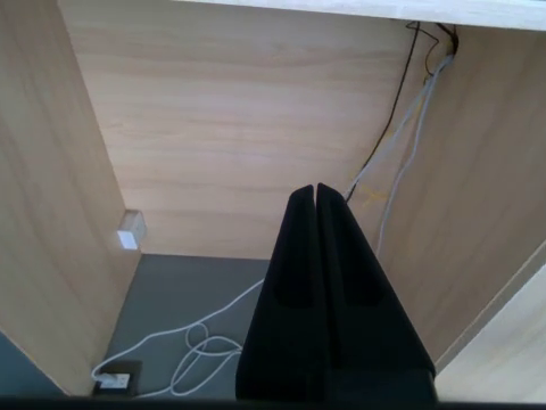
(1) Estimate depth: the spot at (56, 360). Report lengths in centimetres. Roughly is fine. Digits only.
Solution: 78
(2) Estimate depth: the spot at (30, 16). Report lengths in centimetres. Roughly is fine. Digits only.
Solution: 65
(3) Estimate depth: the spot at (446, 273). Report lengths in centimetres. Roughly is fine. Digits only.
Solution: 64
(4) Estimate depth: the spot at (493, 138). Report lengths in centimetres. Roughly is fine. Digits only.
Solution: 55
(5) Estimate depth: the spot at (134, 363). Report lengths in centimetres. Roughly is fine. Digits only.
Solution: 99
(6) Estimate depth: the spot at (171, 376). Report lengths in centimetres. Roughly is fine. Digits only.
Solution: 98
